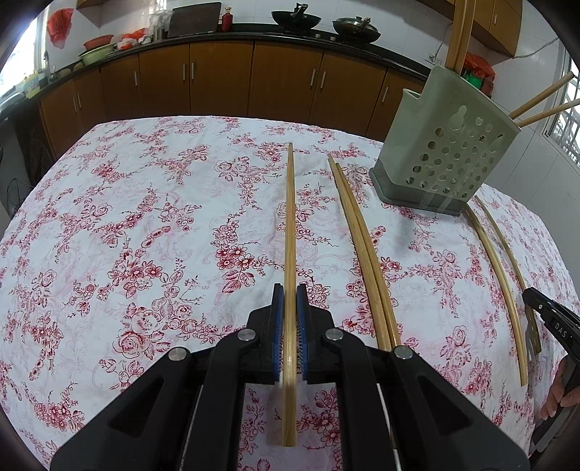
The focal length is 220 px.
Which is at less depth: pixel (193, 64) or the grey-green perforated utensil holder near (446, 152)?
grey-green perforated utensil holder near (446, 152)
Would you say pixel (184, 145) or the floral tablecloth near (145, 225) is farther from the camera?
pixel (184, 145)
What depth does the camera see pixel (259, 270) at in cm? Just the number.
13.7
Tell me the distance from the viewpoint to pixel (226, 362). Give it in cm. Just the number.
6.1
Guess how far pixel (322, 99) is from the lens. Give it in cm. Just the number.
110.9
What's the distance to pixel (243, 96) from the camera position in cm? Just the number.
109.6
